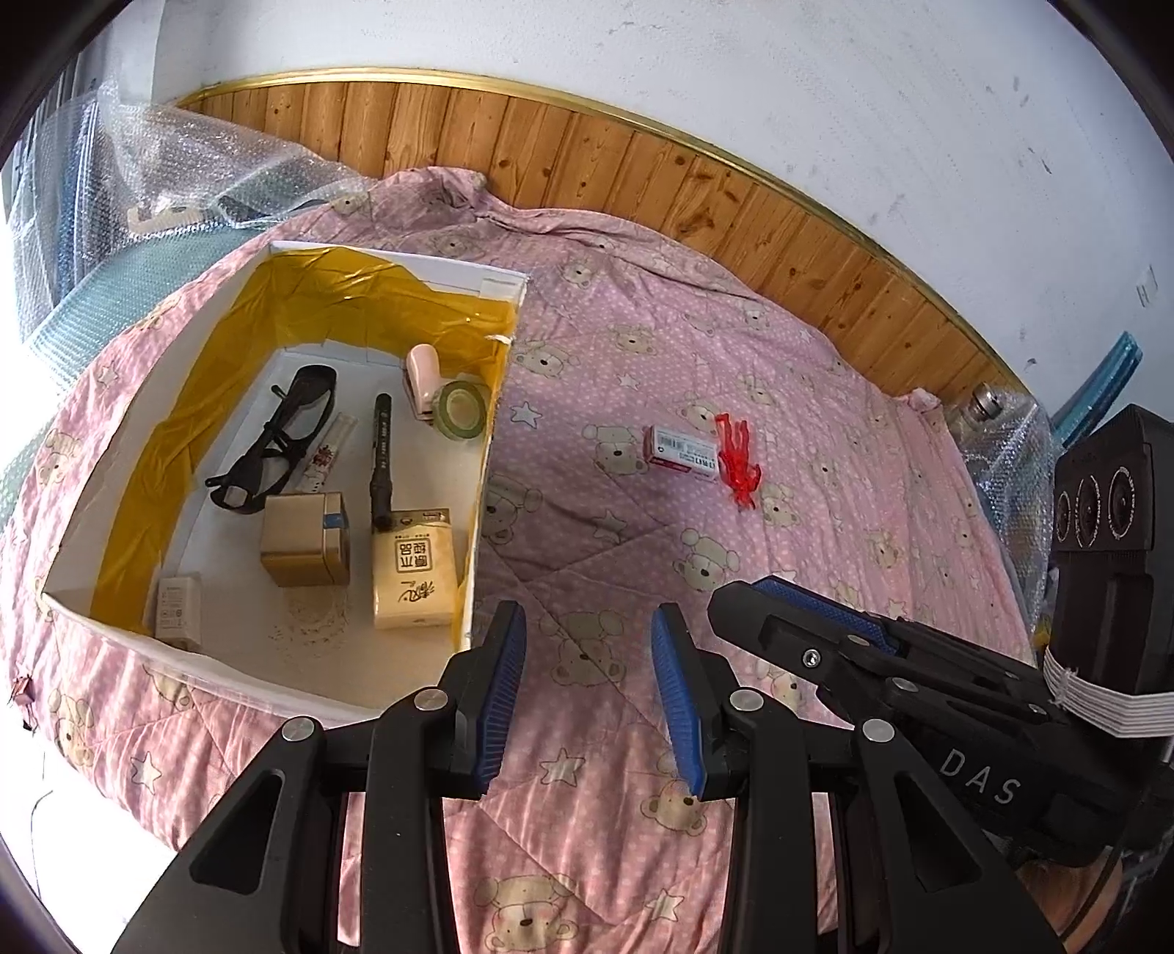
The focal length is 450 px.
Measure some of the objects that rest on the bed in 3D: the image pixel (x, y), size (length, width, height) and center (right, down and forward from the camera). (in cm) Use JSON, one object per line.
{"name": "red white small box", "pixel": [663, 447], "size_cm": [7.2, 3.9, 1.5], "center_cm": [8.6, -2.0, 41.3]}

